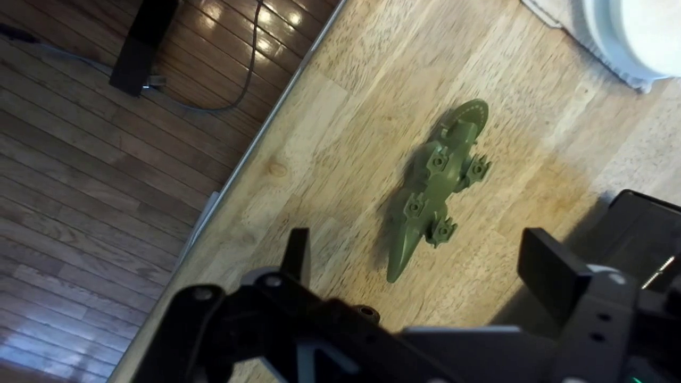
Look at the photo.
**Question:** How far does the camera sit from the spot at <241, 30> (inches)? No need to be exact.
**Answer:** about 44 inches

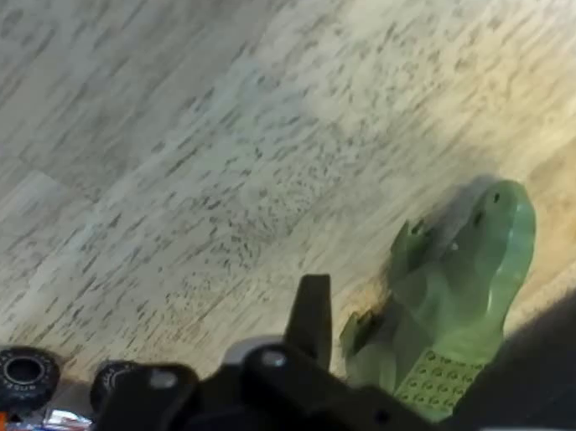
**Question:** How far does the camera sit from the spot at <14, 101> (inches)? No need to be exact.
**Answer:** about 9 inches

